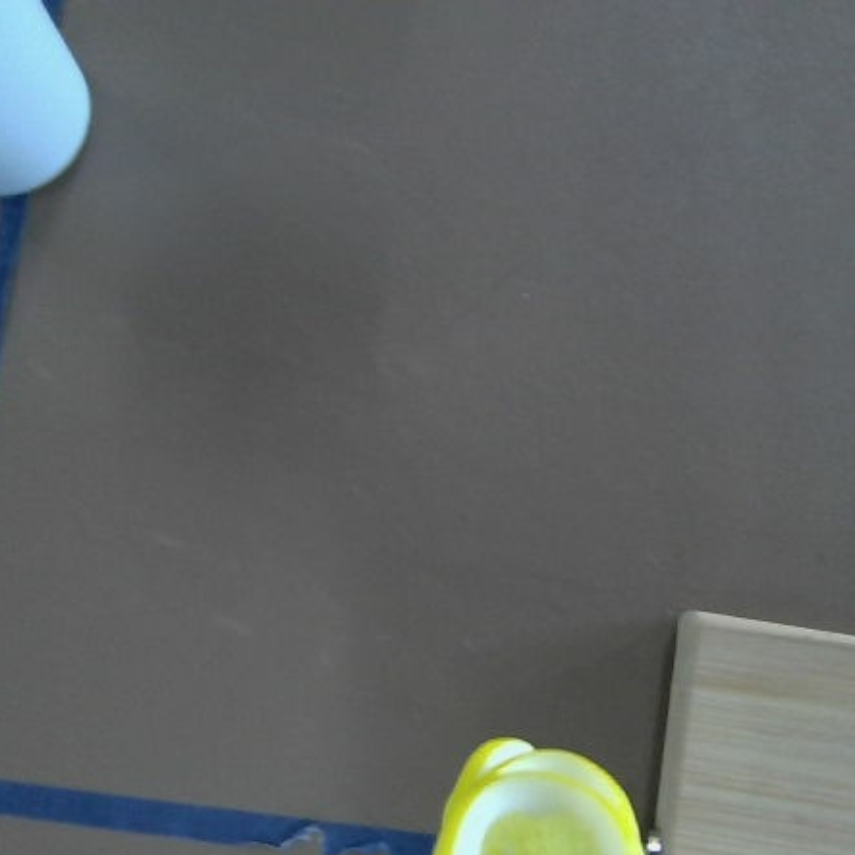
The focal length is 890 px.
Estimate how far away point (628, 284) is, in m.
0.282
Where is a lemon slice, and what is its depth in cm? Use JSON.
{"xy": [537, 844], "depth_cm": 13.7}
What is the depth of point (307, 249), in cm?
29.2
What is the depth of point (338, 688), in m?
0.270
